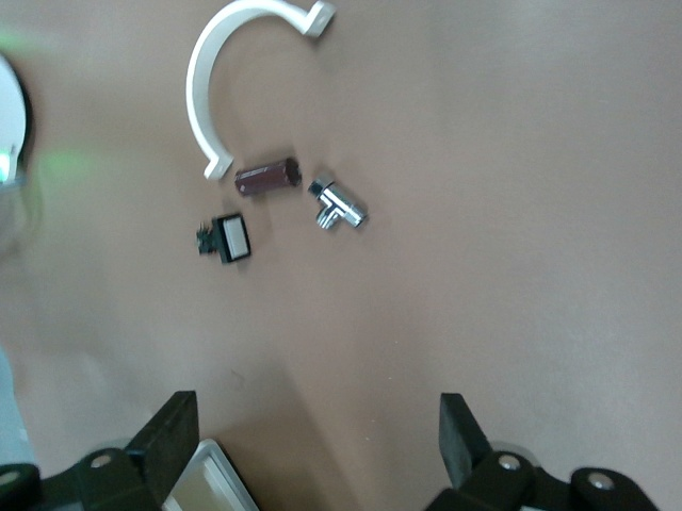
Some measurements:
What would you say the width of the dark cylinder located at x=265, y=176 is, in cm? 2.6 cm
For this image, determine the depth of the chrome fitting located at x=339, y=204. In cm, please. 38.1 cm
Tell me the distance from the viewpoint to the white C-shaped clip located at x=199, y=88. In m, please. 0.419 m
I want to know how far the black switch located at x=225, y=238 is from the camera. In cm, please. 42.9 cm
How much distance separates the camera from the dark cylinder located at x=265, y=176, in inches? 15.7 in
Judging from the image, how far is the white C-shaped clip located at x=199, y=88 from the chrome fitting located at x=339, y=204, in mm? 193 mm
